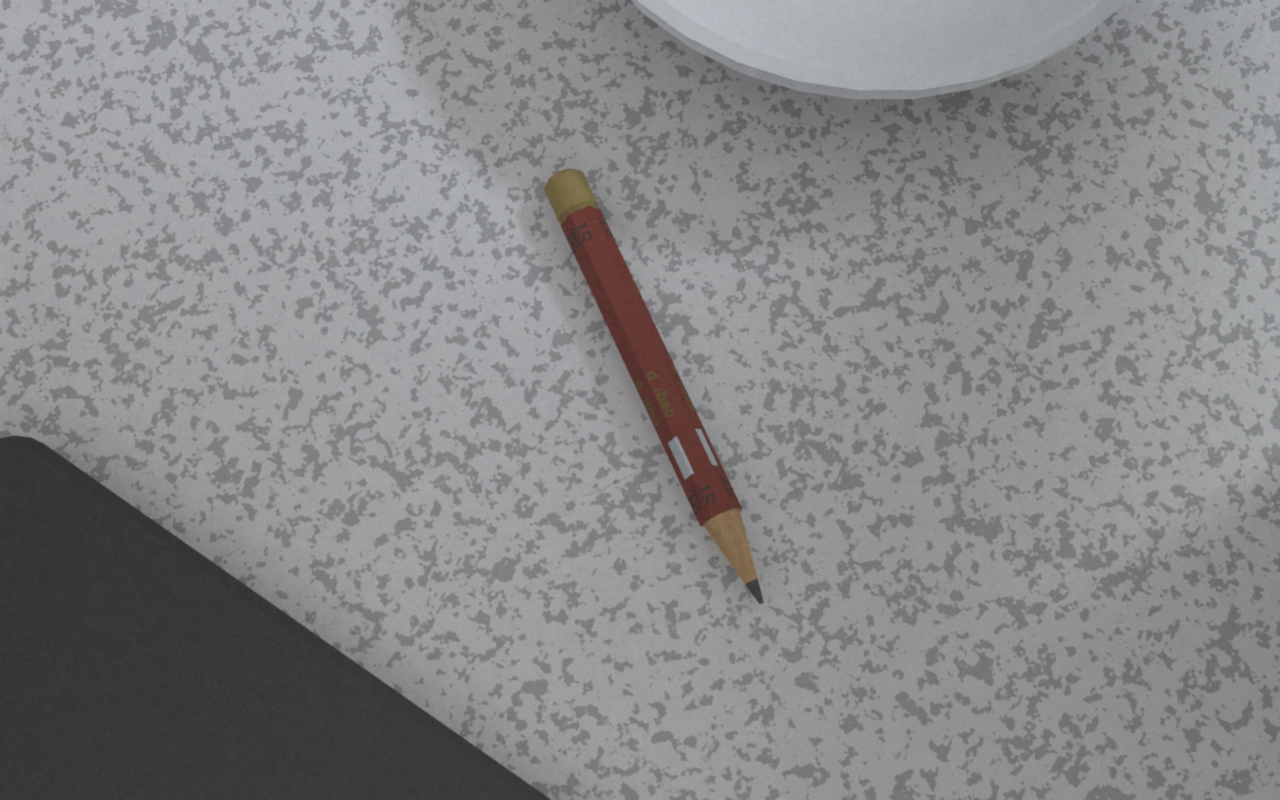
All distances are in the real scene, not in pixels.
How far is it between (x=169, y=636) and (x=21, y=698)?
0.025m

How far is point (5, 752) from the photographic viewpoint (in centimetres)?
26.1

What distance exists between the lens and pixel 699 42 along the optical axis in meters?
0.276

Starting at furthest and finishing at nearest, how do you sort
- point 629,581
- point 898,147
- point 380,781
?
point 898,147 > point 629,581 > point 380,781

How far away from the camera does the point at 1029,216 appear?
0.300m

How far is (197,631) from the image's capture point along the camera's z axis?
26.7 cm

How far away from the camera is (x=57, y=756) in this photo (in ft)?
0.856

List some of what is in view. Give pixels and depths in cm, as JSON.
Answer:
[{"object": "pencil", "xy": [652, 370], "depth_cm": 28.4}]

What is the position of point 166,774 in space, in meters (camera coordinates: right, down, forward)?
(-0.075, 0.059, 0.260)

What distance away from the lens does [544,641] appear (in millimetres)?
278

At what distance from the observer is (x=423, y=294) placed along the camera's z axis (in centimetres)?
29.6

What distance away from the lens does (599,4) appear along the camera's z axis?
314 mm

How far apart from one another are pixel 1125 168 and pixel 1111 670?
0.093 metres

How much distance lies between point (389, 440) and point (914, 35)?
12.2cm

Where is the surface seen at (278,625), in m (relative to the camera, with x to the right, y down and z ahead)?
(-0.059, 0.037, 0.267)

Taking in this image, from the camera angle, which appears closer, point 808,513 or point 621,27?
point 808,513

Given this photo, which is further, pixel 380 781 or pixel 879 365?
pixel 879 365

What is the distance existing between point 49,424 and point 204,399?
0.027 metres
